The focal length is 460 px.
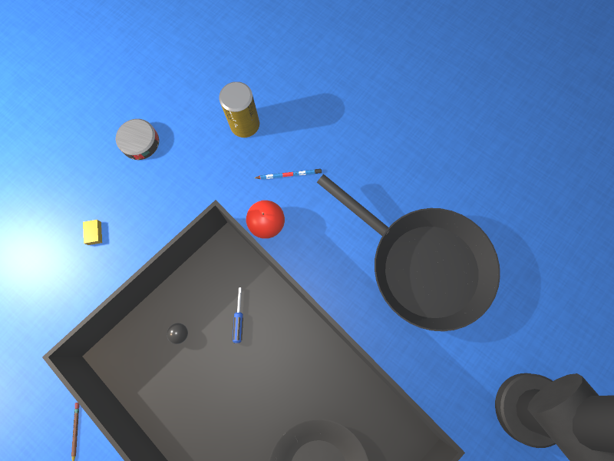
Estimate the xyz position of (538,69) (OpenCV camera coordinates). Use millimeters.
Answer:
(522, -362, 1034)

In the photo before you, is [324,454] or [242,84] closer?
[324,454]

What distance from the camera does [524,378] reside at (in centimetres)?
83.7

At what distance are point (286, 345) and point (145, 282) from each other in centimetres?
29.5

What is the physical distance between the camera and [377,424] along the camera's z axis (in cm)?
85.3

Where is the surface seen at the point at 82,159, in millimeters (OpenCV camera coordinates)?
(-493, -156, 1007)

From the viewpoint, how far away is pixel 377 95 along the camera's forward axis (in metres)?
1.028

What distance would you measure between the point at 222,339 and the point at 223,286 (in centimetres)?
10.4

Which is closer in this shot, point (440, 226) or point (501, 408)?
point (501, 408)

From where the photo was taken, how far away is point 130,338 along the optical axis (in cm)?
90.4

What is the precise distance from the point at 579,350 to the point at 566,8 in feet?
2.555

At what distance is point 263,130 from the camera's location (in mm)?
1013

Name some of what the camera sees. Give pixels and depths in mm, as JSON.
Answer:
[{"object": "pen", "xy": [75, 431], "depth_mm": 860}, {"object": "can", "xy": [239, 109], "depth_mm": 894}, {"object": "pan", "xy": [430, 265], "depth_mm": 924}, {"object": "block", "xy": [92, 232], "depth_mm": 945}]

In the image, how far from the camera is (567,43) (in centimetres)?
104.9

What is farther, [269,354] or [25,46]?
[25,46]

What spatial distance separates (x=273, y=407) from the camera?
865 millimetres

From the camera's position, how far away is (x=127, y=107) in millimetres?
1037

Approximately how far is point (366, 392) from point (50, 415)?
0.604 meters
